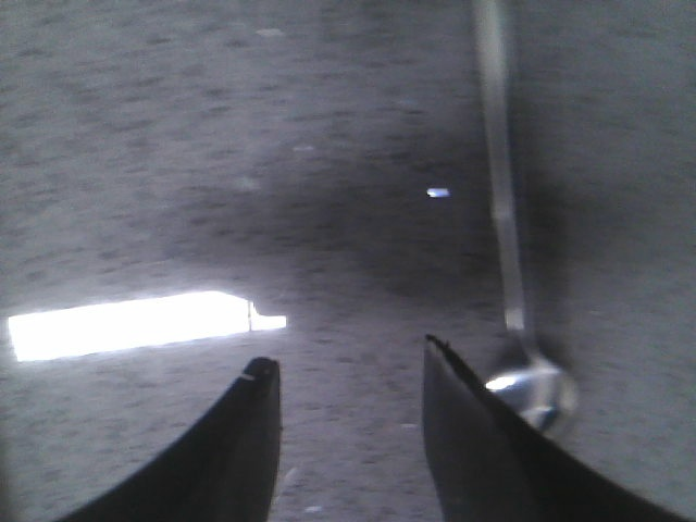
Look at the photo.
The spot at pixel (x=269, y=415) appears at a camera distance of 10.1 cm.
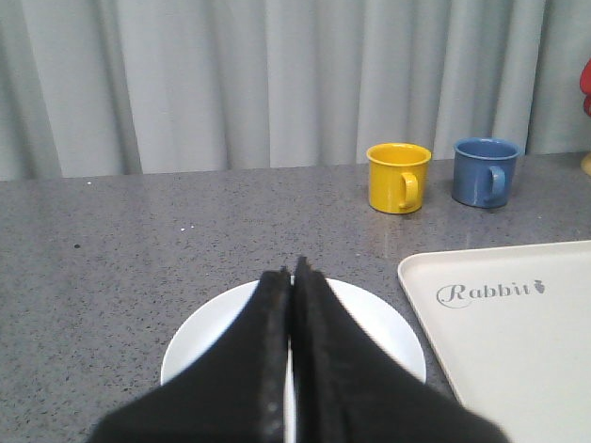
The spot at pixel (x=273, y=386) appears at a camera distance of 7.0 cm.
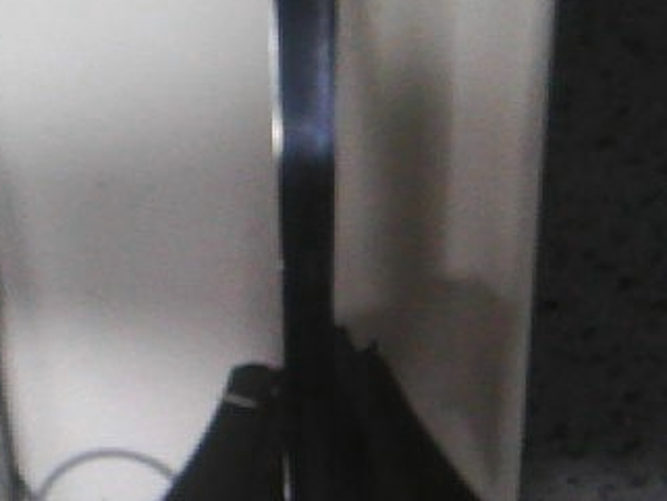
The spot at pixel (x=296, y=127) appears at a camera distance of 11.6 cm.
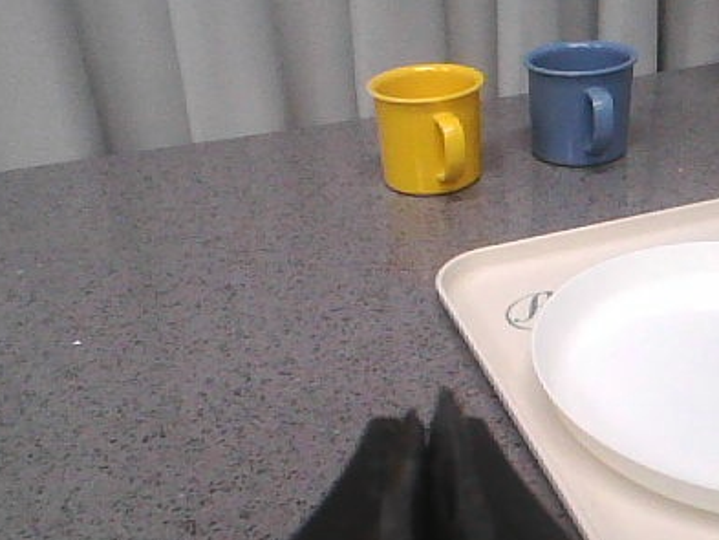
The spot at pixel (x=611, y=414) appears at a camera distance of 36.9 cm.
